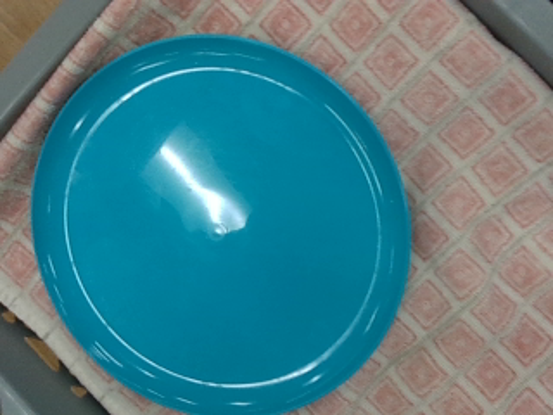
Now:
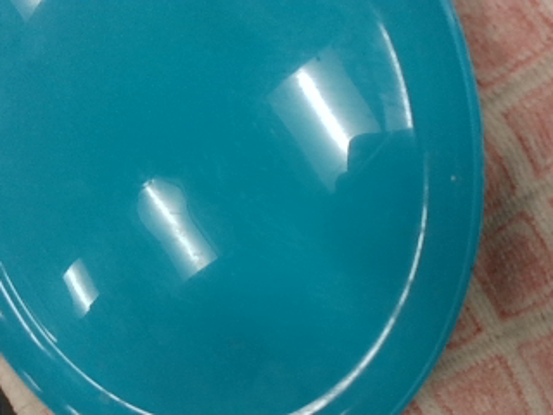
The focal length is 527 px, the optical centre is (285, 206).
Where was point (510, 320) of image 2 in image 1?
[428, 260]
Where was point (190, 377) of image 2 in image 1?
[266, 348]
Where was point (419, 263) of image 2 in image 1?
[384, 244]
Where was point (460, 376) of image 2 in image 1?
[412, 294]
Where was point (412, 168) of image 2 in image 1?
[372, 200]
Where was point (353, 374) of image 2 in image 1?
[363, 310]
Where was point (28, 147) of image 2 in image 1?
[126, 238]
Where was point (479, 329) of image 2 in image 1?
[416, 269]
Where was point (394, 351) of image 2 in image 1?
[382, 290]
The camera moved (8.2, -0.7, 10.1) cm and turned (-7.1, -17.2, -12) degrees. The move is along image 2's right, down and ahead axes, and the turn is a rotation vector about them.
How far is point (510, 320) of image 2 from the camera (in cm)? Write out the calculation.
Same point in image 1: (428, 260)
Lens distortion: small
Corrected for the turn = (428, 260) rotated by (7.1, 17.2, 12) degrees = (606, 248)
Disparity in x = 606 - 510 = 96 px
Pixels from centre = 606 - 285 = 321 px
Depth = (focal length × move right - pixels from centre × move ahead) / disparity = (527 × 8.2 - 321 × 10.1) / 96 = (4321.4 - 3242.1) / 96 = 1079.3 / 96 = 11.2 cm
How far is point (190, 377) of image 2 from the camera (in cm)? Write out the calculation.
Same point in image 1: (266, 348)
Lens distortion: small
Corrected for the turn = (266, 348) rotated by (7.1, 17.2, 12) degrees = (402, 292)
Disparity in x = 402 - 190 = 212 px
Pixels from centre = 402 - 285 = 117 px
Depth = (focal length × move right - pixels from centre × move ahead) / disparity = (527 × 8.2 - 117 × 10.1) / 212 = (4321.4 - 1181.7) / 212 = 3139.7 / 212 = 14.8 cm
